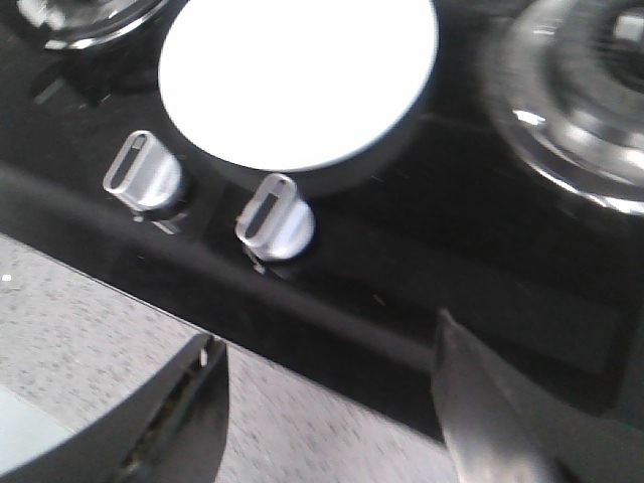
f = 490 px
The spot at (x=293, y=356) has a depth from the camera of 282 mm.
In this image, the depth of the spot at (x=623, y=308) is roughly 254 mm.
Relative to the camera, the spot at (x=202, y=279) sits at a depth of 310 mm.
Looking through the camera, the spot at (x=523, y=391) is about 82 mm away.
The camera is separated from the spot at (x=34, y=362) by 317 mm.
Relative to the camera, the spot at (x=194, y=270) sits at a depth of 313 mm.
